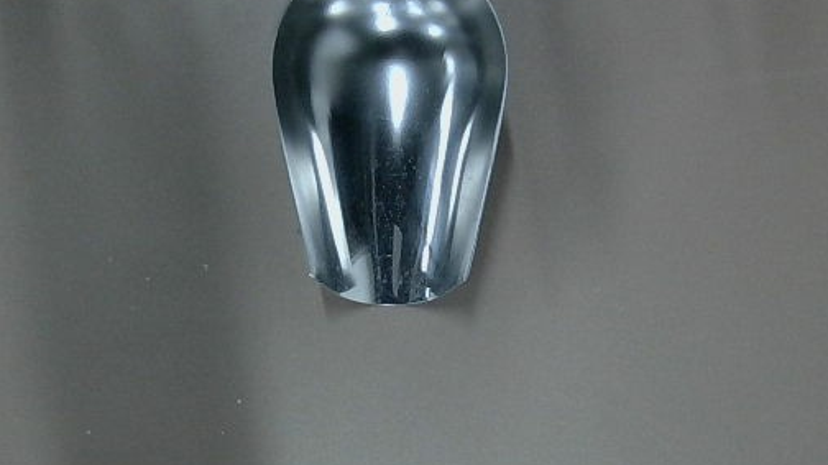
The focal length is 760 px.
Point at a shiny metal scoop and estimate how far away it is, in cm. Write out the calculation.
Position in the image: (391, 50)
Edges: (278, 106), (501, 106)
Apparent size = 501 − 278 = 223 px
Actual size ≈ 9.2 cm
Depth = focal length × actual size / apparent size = 760 × 9.2 / 223 = 31.4 cm
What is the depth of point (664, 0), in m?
0.347
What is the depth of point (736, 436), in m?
0.353
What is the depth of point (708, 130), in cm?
34.9
